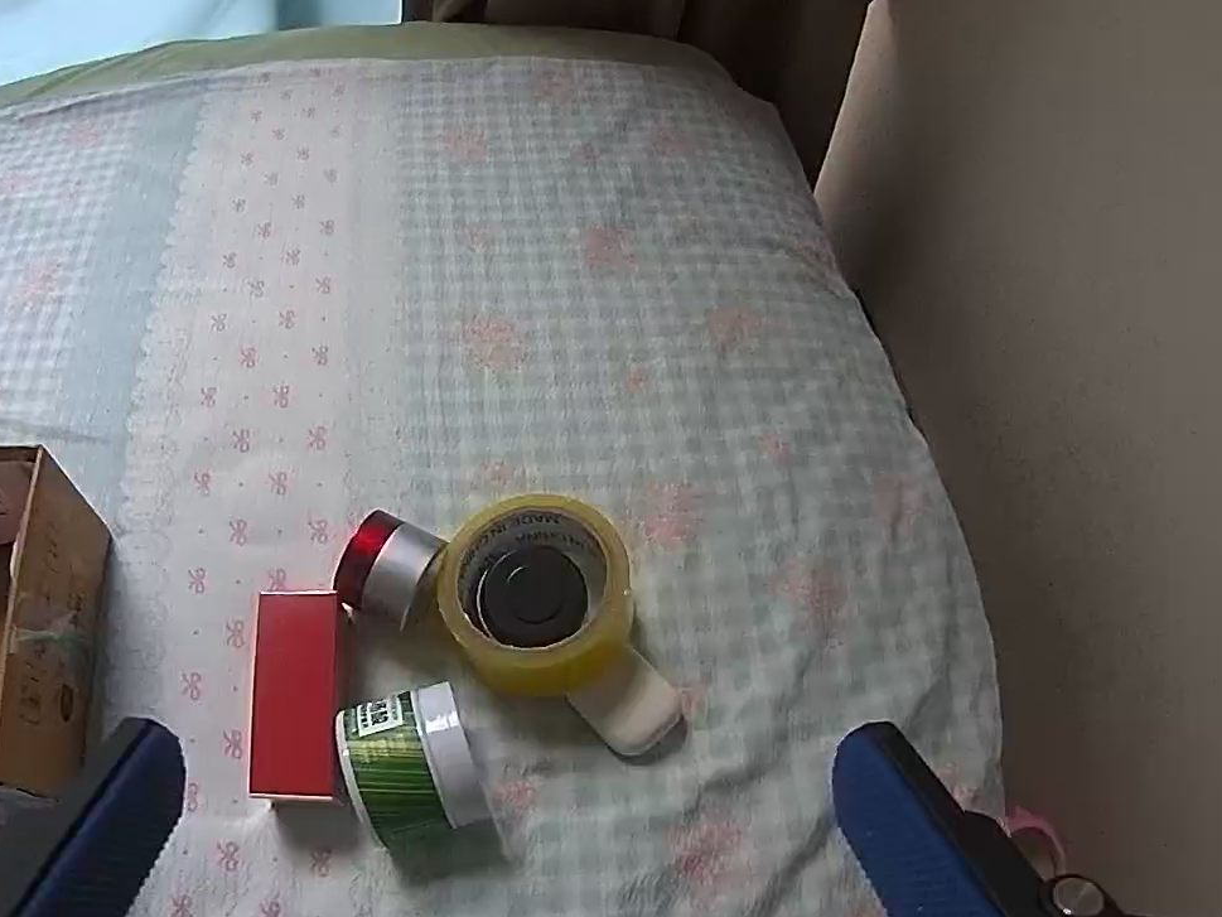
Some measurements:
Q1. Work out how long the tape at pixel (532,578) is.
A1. 114mm

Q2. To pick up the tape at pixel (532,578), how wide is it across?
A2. 80mm

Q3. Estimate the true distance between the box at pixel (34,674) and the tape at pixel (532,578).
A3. 245mm

